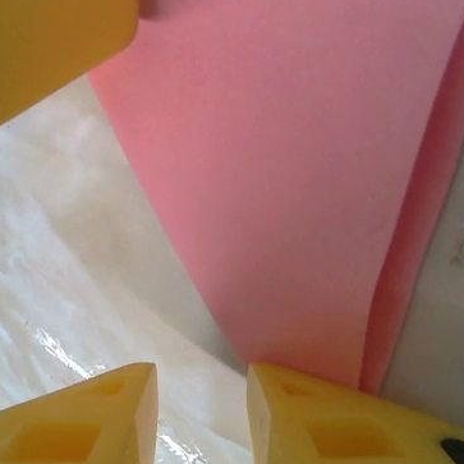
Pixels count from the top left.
[request] Relative to the gripper, where exactly is the pink paper @ (x=269, y=100): left/right, above/below, ahead/behind (cm)?
[reply] right by 0.9 cm, up by 5.3 cm, forward by 0.5 cm
